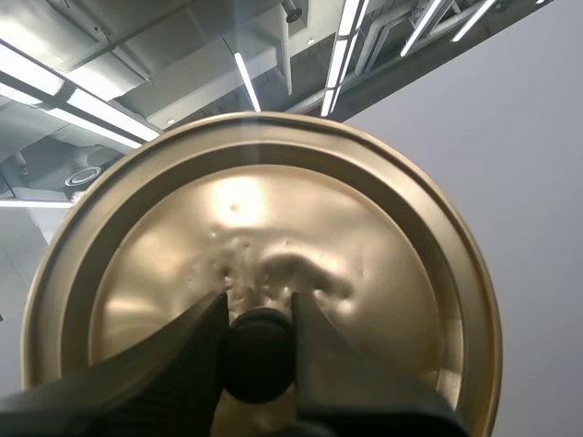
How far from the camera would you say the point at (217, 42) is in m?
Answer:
2.51 m
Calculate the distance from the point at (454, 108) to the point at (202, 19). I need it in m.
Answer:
2.30 m
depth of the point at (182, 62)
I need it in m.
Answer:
2.56 m
